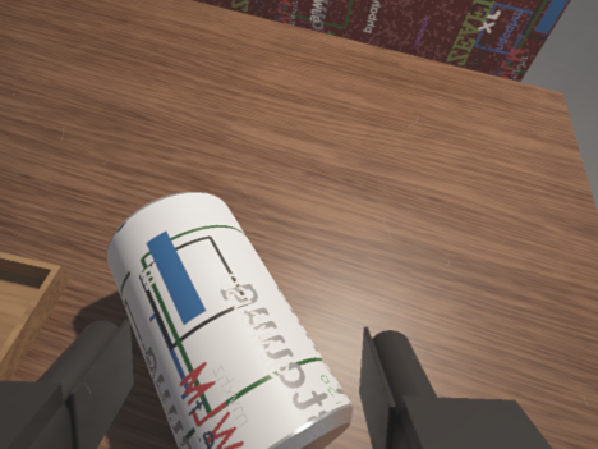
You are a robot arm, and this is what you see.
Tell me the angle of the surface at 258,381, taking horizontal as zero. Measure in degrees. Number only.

4

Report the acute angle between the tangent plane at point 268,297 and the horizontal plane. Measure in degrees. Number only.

37

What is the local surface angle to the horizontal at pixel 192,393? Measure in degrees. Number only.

45

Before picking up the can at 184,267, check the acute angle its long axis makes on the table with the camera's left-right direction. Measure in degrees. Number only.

58

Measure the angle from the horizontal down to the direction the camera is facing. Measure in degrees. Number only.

51

